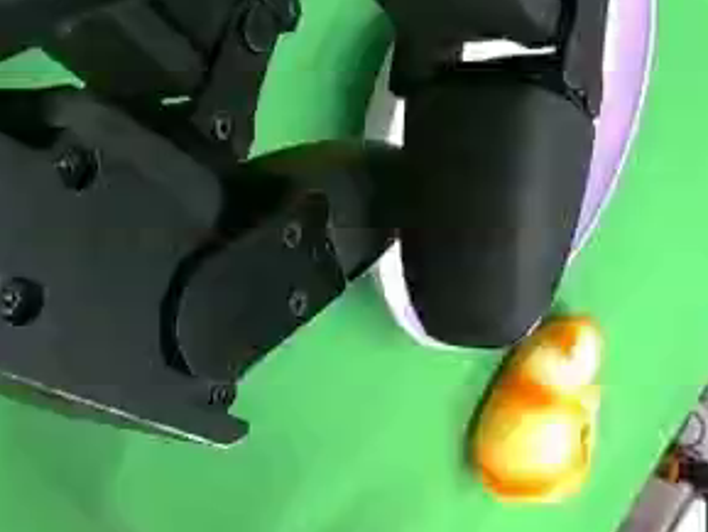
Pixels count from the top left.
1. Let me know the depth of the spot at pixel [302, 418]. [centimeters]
38.0 cm
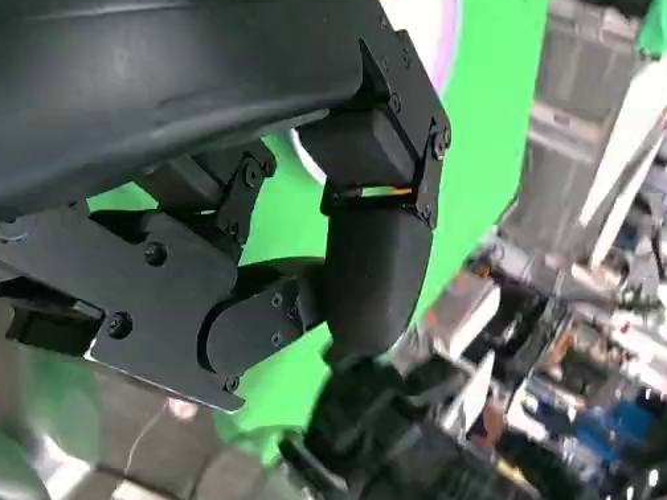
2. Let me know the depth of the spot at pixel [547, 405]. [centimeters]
316.4 cm
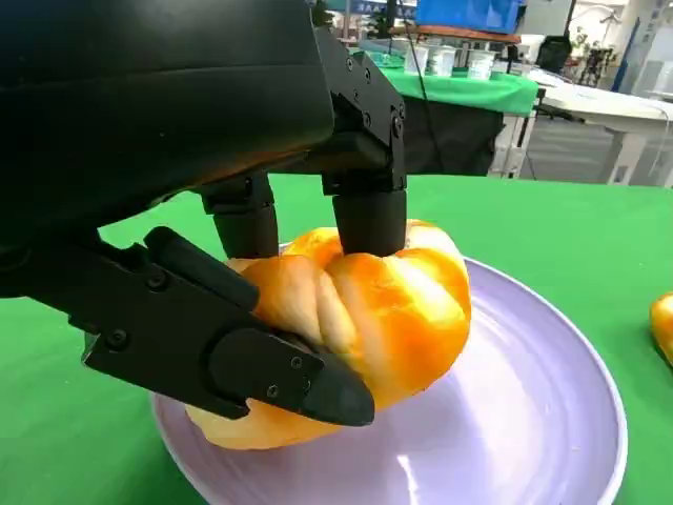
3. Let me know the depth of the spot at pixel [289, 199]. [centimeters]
40.2 cm
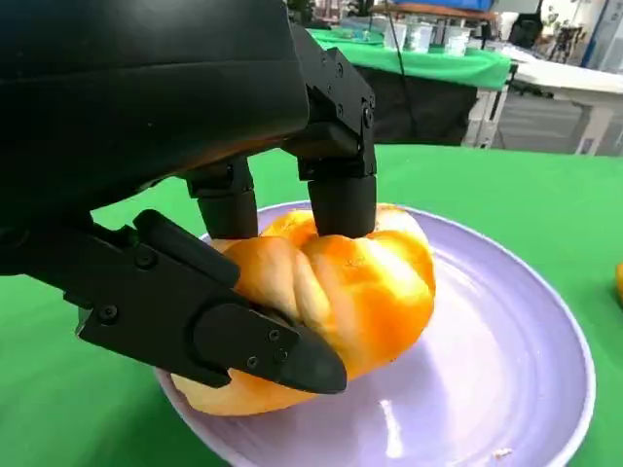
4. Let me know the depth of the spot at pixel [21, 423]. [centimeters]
13.9 cm
